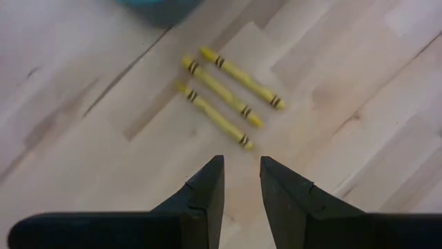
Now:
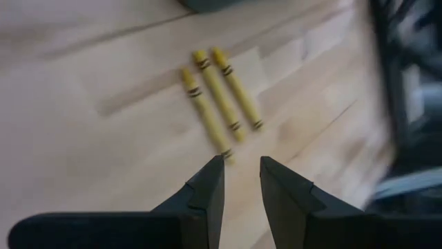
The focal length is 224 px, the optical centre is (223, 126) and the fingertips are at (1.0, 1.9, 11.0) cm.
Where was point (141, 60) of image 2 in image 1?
[140, 88]
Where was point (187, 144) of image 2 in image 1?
[200, 142]
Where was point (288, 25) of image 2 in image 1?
out of view
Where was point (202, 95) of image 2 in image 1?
[198, 96]
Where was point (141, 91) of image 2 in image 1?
[149, 113]
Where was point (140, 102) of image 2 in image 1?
[150, 120]
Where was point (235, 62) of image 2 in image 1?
[227, 49]
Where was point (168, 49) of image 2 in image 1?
[159, 69]
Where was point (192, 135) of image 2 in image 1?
[205, 133]
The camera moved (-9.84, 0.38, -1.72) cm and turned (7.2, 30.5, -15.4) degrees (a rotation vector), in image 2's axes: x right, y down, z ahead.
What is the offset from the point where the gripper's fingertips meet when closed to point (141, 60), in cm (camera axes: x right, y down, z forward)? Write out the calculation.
Match in image 1: (140, 88)
Lens distortion: small
With the camera's turn undone = (140, 88) rotated by (-7.2, -30.5, 15.4) degrees = (-26, 57)
Disparity in x = -26 − 141 = -167 px
Pixels from centre = -26 − 223 = -249 px
Depth = (focal length × move right − pixels from centre × move ahead) / disparity = (224 × (-9.84) − (-249) × (-1.72)) / (-167) = (-2204.16 − 428.28) / (-167) = -2632.44 / (-167) = 15.8 cm
Right of the camera = (x − centre x) × depth / focal length = (141 − 223) × 15.8 / 224 = -5.8 cm
Down from the camera = (y − centre y) × depth / focal length = (60 − 126) × 15.8 / 224 = -4.7 cm
Offset = (right, down, depth) − fingertips = (-5.8, -4.7, 15.8) − (1.0, 1.9, 11.0) = (-6.8, -6.6, 4.8) cm
If I closed now, would that point be between the fingertips? no
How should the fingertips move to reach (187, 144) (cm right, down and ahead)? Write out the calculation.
Match in image 1: (200, 142)
Lens distortion: small
With the camera's turn undone = (200, 142) rotated by (-7.2, -30.5, 15.4) degrees = (48, 151)
Disparity in x = 48 − 187 = -139 px
Pixels from centre = 48 − 223 = -175 px
Depth = (focal length × move right − pixels from centre × move ahead) / disparity = (224 × (-9.84) − (-175) × (-1.72)) / (-139) = (-2204.16 − 301) / (-139) = -2505.16 / (-139) = 18.0 cm
Right of the camera = (x − centre x) × depth / focal length = (187 − 223) × 18.0 / 224 = -2.9 cm
Down from the camera = (y − centre y) × depth / focal length = (144 − 126) × 18.0 / 224 = 1.4 cm
Offset = (right, down, depth) − fingertips = (-2.9, 1.4, 18.0) − (1.0, 1.9, 11.0) = (-3.9, -0.5, 7.0) cm
If I closed now, would that point be between the fingertips? no
